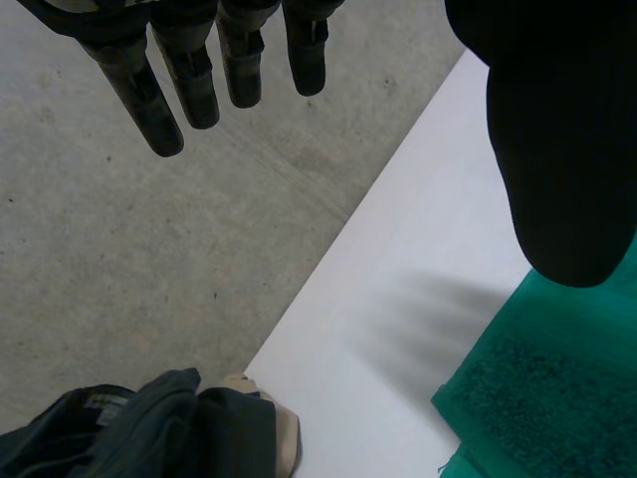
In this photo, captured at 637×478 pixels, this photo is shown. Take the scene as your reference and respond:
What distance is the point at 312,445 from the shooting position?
31.2 cm

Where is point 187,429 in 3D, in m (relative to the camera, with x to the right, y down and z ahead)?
(-0.087, 0.124, 0.257)

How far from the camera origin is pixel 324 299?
1.594 ft

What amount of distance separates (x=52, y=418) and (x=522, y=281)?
0.385m

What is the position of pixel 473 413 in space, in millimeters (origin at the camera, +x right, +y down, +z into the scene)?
(82, 92, 208)

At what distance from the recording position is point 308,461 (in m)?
0.304

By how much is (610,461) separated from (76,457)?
284 millimetres

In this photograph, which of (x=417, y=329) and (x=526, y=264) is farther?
(x=417, y=329)

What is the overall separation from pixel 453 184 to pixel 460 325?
17.7cm

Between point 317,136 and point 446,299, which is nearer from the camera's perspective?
point 446,299

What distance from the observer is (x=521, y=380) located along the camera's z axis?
0.645 ft

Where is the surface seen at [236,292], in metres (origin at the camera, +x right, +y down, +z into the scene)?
(-0.120, 0.072, 0.567)

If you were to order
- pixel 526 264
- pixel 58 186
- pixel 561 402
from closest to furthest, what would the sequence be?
pixel 561 402 → pixel 526 264 → pixel 58 186

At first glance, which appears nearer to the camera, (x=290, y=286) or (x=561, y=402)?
(x=561, y=402)

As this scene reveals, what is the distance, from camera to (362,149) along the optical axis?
2.009 feet

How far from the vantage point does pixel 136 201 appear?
52.0 centimetres

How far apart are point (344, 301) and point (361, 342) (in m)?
0.087

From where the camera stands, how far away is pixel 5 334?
484 mm

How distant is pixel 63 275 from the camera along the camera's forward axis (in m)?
0.499

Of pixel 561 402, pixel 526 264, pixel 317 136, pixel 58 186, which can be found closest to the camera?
pixel 561 402

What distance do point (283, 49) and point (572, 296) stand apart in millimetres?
511

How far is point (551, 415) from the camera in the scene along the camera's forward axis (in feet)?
0.572

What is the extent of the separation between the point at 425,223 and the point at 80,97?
0.454 m
